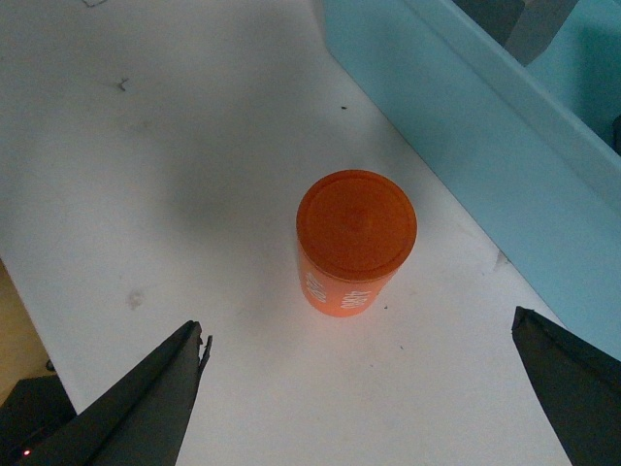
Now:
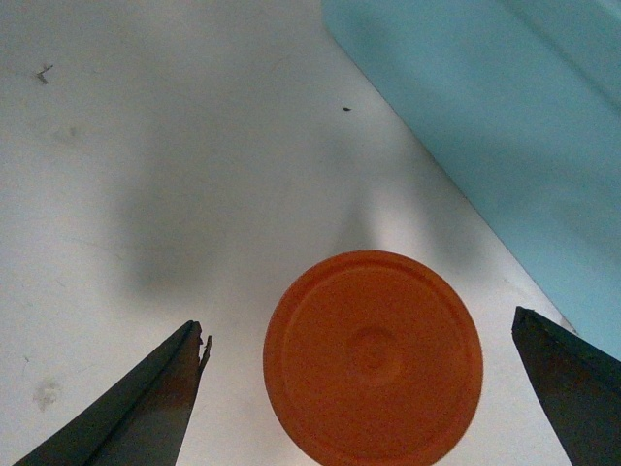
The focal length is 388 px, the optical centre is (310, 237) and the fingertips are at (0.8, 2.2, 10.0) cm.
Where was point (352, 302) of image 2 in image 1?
[345, 194]
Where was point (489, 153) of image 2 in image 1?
[438, 130]
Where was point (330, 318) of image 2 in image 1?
[332, 203]
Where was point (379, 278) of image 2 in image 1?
[362, 183]
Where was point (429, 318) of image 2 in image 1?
[388, 205]
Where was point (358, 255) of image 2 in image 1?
[349, 172]
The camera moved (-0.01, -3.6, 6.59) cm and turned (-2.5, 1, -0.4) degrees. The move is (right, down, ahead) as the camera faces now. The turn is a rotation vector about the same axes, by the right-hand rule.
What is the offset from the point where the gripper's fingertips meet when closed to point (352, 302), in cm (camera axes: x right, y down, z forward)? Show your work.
Match in image 1: (345, 194)
Lens distortion: small
Without the rotation = (345, 194) rotated by (2.5, -1, 0.4) degrees = (339, 177)
Shift in y = 177 - 302 = -125 px
Pixels from centre = 177 - 237 = -60 px
Depth = (focal length * move down - pixels from centre * move ahead) / shift = (388 * (-3.6) - (-60) * 6.59) / (-125) = (-1396.8 - (-395.4)) / (-125) = -1001.4 / (-125) = 8.0 cm
Right of the camera = (x - centre x) * depth / focal length = (352 - 310) * 8.0 / 388 = 0.9 cm
Down from the camera = (y - centre y) * depth / focal length = (302 - 237) * 8.0 / 388 = 1.3 cm
From the fingertips = (right, down, depth) - fingertips = (0.9, 1.3, 8.0) - (0.8, 2.2, 10.0) = (0.1, -0.9, -2.0) cm
If I closed now, would that point be between the fingertips? no
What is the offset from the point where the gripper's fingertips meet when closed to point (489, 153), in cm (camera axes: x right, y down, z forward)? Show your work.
Match in image 1: (438, 130)
Lens distortion: small
Without the rotation = (438, 130) rotated by (2.5, -1, 0.4) degrees = (433, 113)
Shift in x = 433 - 489 = -56 px
Pixels from centre = 433 - 310 = 123 px
Depth = (focal length * move right - pixels from centre * move ahead) / shift = (388 * (-0.01) - 123 * 6.59) / (-56) = (-3.88 - 810.57) / (-56) = -814.45 / (-56) = 14.5 cm
Right of the camera = (x - centre x) * depth / focal length = (489 - 310) * 14.5 / 388 = 6.7 cm
Down from the camera = (y - centre y) * depth / focal length = (153 - 237) * 14.5 / 388 = -3.1 cm
From the fingertips = (right, down, depth) - fingertips = (6.7, -3.1, 14.5) - (0.8, 2.2, 10.0) = (5.9, -5.3, 4.5) cm
If I closed now, would that point be between the fingertips? no
